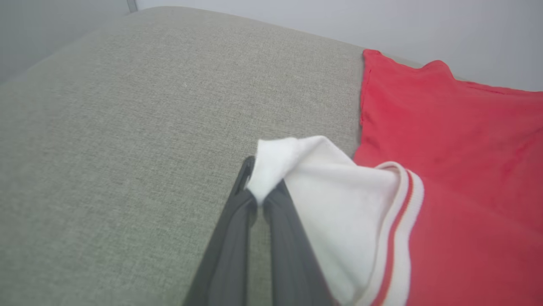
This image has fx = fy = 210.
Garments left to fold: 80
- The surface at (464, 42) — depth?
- ~18.4 in
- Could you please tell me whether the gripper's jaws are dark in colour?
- Yes, the gripper's jaws are dark.
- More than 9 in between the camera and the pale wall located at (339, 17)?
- Yes
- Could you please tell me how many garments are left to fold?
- There are 80 garments left to fold.
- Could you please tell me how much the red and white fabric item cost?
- I'm sorry, but the photo can't show what it cost.
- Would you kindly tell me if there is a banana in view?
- No, there is no banana in view.
